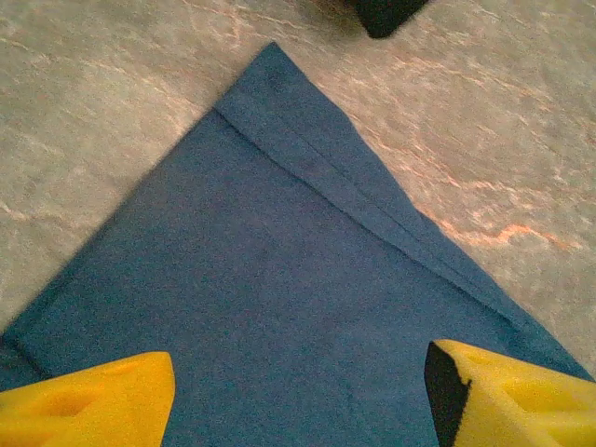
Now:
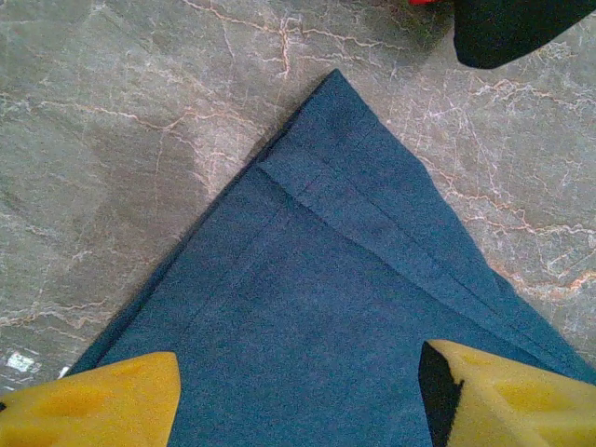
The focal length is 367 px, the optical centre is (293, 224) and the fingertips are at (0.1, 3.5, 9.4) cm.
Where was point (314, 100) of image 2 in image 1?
[256, 60]
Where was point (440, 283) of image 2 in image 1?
[369, 213]
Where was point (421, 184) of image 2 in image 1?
[346, 131]
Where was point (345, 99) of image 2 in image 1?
[281, 61]
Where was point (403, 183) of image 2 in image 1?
[331, 129]
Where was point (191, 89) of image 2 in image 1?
[164, 53]
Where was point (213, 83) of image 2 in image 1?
[181, 50]
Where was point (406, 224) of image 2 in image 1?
[334, 161]
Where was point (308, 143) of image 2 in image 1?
[252, 92]
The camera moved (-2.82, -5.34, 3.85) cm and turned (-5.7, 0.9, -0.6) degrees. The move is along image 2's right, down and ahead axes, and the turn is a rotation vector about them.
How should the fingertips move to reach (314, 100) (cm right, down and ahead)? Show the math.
In image 1: (256, 60)
Lens distortion: small
With the camera's turn undone = (256, 60) rotated by (5.7, -0.9, 0.6) degrees = (250, 13)
Disparity in y = 13 - 100 = -87 px
Pixels from centre = 13 - 224 = -211 px
Depth = (focal length * move down - pixels from centre * move ahead) / disparity = (367 * (-5.34) - (-211) * 3.85) / (-87) = (-1959.78 - (-812.35)) / (-87) = -1147.43 / (-87) = 13.2 cm
Right of the camera = (x - centre x) * depth / focal length = (314 - 293) * 13.2 / 367 = 0.8 cm
Down from the camera = (y - centre y) * depth / focal length = (100 - 224) * 13.2 / 367 = -4.5 cm
From the fingertips = (right, down, depth) - fingertips = (0.8, -4.5, 13.2) - (0.1, 3.5, 9.4) = (0.7, -8.0, 3.8) cm
Between the fingers? no
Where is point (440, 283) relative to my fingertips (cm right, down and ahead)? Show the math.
In image 1: (369, 213)
Lens distortion: small
With the camera's turn undone = (369, 213) rotated by (5.7, -0.9, 0.6) degrees = (364, 177)
Disparity in y = 177 - 283 = -106 px
Pixels from centre = 177 - 224 = -47 px
Depth = (focal length * move down - pixels from centre * move ahead) / disparity = (367 * (-5.34) - (-47) * 3.85) / (-106) = (-1959.78 - (-180.95)) / (-106) = -1778.83 / (-106) = 16.8 cm
Right of the camera = (x - centre x) * depth / focal length = (440 - 293) * 16.8 / 367 = 6.7 cm
Down from the camera = (y - centre y) * depth / focal length = (283 - 224) * 16.8 / 367 = 2.7 cm
From the fingertips = (right, down, depth) - fingertips = (6.7, 2.7, 16.8) - (0.1, 3.5, 9.4) = (6.6, -0.8, 7.4) cm
Between the fingers? no
